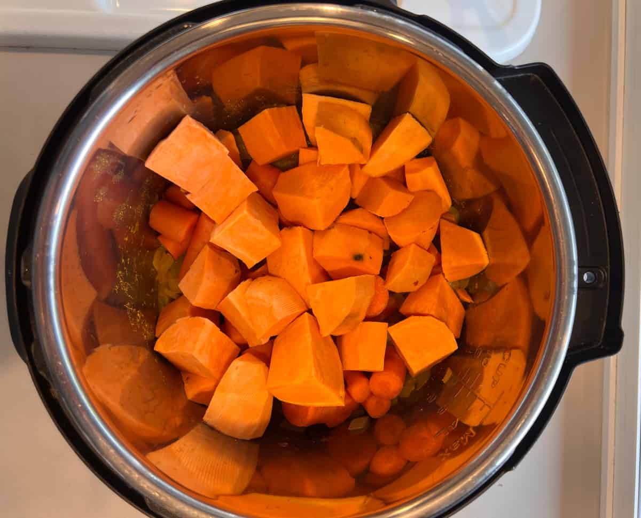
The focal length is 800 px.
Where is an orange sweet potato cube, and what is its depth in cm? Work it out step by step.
Position in the image: (305, 366)
Opposite edges: (291, 322), (319, 406)
Apparent size = sqrt((319 - 291)^2 + (406 - 322)^2) = 89 px
True size: about 4.2 cm
Distance = focal length * true size / apparent size = 800 * 4.2 / 89 = 37.8 cm
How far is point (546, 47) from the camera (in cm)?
44.2
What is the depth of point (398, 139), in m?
0.375
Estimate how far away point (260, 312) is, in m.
0.386
